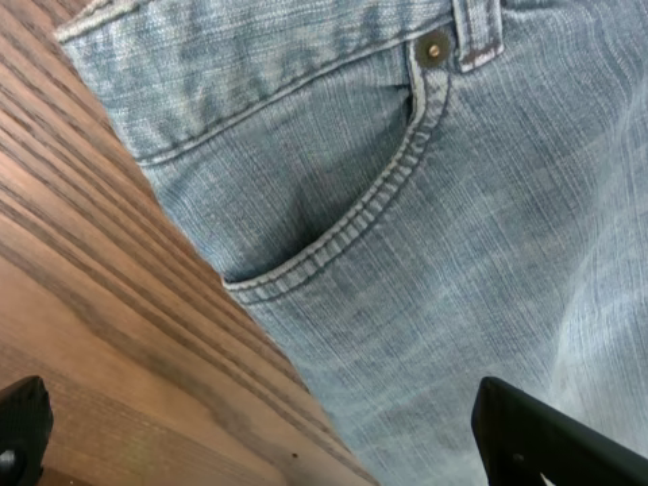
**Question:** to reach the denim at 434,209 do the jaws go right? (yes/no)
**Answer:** yes

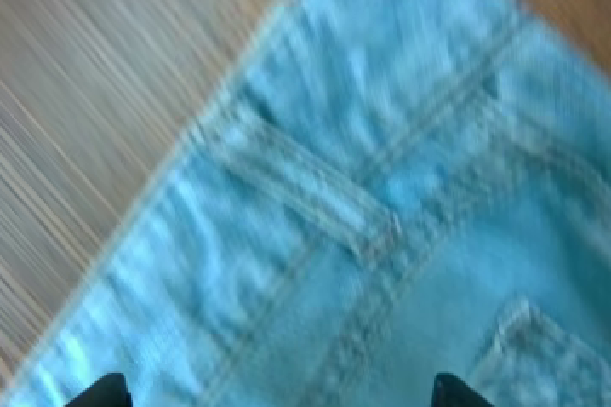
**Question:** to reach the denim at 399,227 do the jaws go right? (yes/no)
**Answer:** yes

